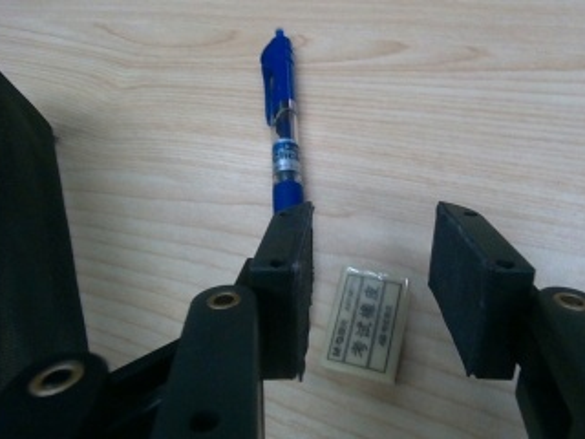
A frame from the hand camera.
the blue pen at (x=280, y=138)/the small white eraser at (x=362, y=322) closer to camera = the small white eraser
